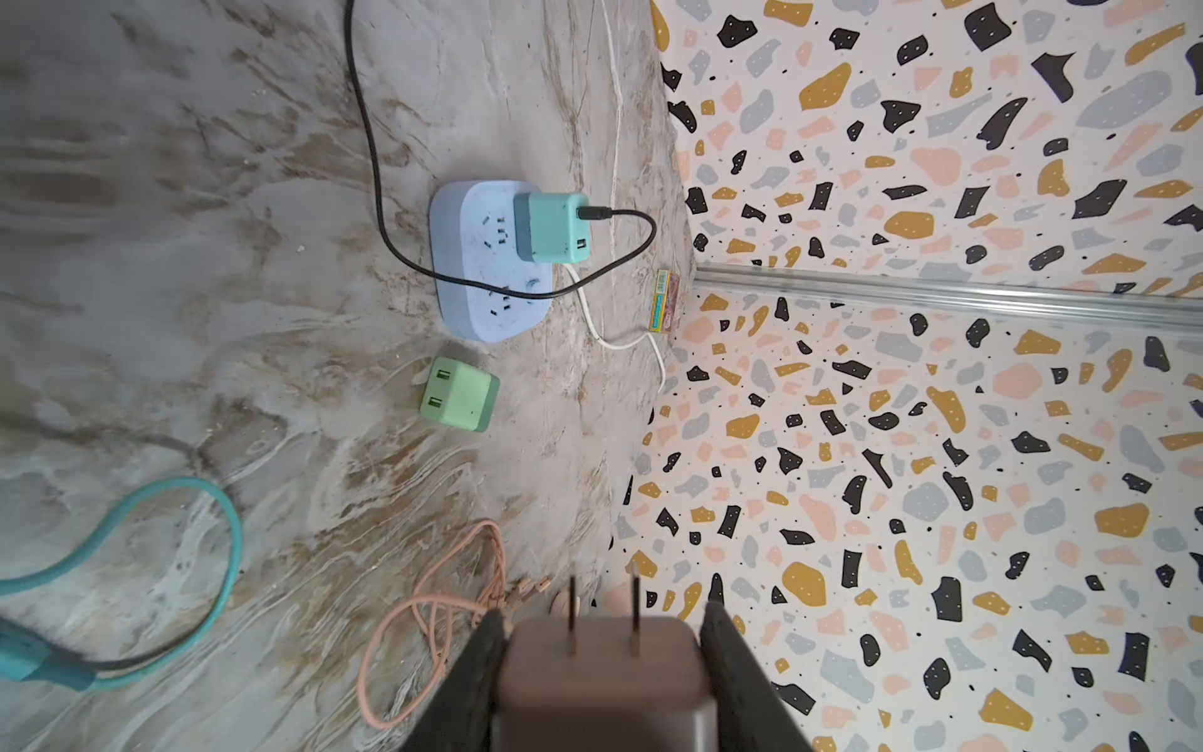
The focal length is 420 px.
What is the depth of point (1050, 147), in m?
0.490
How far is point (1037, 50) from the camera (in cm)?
42.4
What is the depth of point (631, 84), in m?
0.458
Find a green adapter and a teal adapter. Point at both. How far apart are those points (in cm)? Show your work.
Green adapter: pixel (461, 390), depth ≈ 28.2 cm
Teal adapter: pixel (553, 230), depth ≈ 27.4 cm
Difference across the image ≈ 11.5 cm
Depth difference = 28.2 − 27.4 = 0.8 cm
Straight-line distance = √(difference across the image² + depth difference²) = √(11.5² + 0.8²) = 11.5 cm
